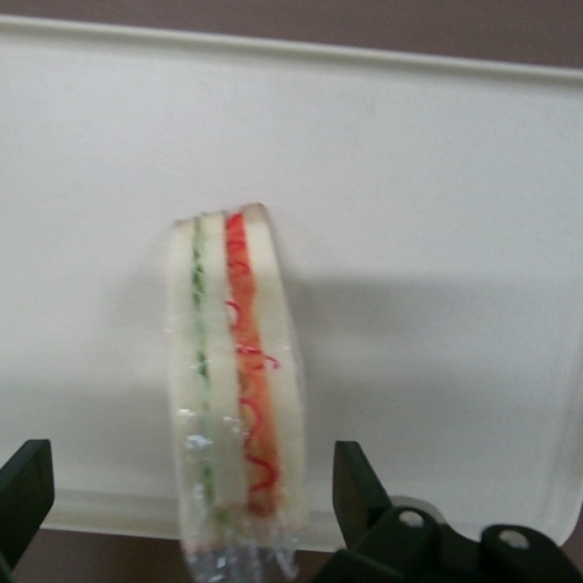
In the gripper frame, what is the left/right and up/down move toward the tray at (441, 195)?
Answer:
11.7 centimetres to the right, 8.8 centimetres up
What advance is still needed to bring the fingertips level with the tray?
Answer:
about 9.0 centimetres
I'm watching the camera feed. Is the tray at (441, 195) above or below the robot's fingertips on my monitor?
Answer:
above
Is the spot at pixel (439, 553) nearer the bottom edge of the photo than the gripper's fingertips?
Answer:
yes
